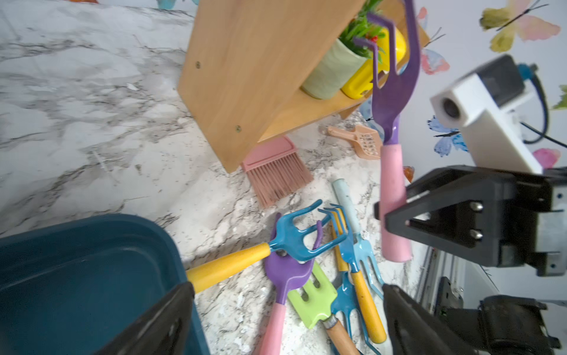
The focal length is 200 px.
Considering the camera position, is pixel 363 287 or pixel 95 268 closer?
pixel 95 268

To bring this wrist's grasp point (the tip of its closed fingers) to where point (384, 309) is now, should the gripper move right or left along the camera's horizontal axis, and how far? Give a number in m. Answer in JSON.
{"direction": "right", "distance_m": 0.041}

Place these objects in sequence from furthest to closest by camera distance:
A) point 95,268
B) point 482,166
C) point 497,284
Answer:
1. point 497,284
2. point 95,268
3. point 482,166

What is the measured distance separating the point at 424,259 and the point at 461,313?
0.374 ft

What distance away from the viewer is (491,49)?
1.393 feet

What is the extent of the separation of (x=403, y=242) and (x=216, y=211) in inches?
8.70

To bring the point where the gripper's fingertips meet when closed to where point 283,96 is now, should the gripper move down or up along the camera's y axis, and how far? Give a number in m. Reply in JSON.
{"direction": "up", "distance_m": 0.130}

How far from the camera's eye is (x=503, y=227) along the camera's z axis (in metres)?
0.138

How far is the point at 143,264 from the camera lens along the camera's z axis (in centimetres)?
20.4

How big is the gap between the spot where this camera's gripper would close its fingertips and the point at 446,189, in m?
0.142

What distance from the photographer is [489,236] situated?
13.8 centimetres

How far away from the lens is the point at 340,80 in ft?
1.070

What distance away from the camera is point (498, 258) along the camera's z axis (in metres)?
0.141

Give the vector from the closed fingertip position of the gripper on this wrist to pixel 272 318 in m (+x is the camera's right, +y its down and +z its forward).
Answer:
(-0.017, 0.108, 0.149)

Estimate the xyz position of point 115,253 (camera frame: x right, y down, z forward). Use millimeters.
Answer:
(-168, 67, 195)

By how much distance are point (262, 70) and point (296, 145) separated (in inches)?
8.26

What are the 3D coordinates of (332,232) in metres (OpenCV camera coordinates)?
(0.084, 0.087, 0.363)

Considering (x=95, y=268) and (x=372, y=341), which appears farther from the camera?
(x=372, y=341)

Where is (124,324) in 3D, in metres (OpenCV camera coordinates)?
(-0.148, 0.123, 0.181)

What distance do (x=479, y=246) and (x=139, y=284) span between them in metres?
0.294

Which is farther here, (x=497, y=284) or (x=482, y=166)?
(x=497, y=284)

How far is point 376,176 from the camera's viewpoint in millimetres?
510

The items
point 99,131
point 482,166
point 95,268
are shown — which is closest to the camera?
point 482,166

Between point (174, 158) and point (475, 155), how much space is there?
32.6 cm

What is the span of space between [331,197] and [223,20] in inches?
12.27

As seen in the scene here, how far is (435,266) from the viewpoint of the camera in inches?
19.11

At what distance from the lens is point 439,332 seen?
61 millimetres
